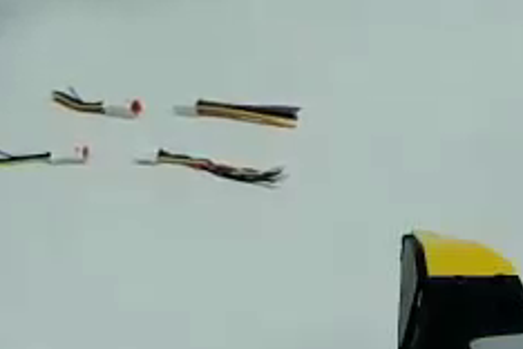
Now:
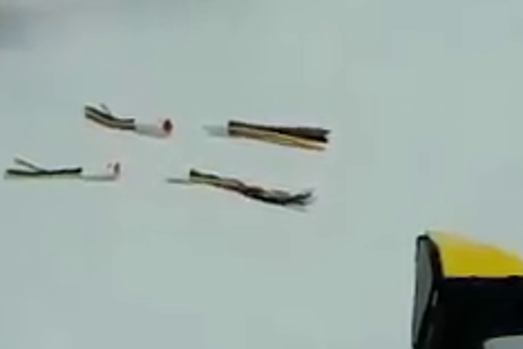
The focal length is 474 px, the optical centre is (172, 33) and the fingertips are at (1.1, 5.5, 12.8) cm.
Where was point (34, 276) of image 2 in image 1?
[7, 263]
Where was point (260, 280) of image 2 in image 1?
[232, 260]
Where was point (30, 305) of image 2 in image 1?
[3, 292]
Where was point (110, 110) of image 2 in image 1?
[78, 94]
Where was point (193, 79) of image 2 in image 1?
[164, 63]
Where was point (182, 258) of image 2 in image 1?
[152, 239]
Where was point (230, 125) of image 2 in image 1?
[198, 104]
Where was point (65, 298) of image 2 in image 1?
[38, 284]
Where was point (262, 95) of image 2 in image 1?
[231, 74]
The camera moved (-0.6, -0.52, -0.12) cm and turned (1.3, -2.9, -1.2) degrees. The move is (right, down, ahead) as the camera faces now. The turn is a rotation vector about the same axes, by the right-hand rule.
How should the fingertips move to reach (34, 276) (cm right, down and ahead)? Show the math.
Same point in image 1: (7, 263)
Lens distortion: too large to triangulate
Estimated depth ≈ 24.1 cm
Right of the camera ≈ -8.0 cm
Down from the camera ≈ 14.1 cm
Offset = (right, down, depth) - fingertips = (-8.0, 14.1, 24.1) - (1.1, 5.5, 12.8) = (-9.1, 8.6, 11.3) cm
Between the fingers? no
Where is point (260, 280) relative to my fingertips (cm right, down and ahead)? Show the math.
Same point in image 1: (232, 260)
Lens distortion: too large to triangulate
Estimated depth ≈ 20.0 cm
Right of the camera ≈ 4.2 cm
Down from the camera ≈ 11.7 cm
Offset = (right, down, depth) - fingertips = (4.2, 11.7, 20.0) - (1.1, 5.5, 12.8) = (3.1, 6.2, 7.2) cm
Between the fingers? no
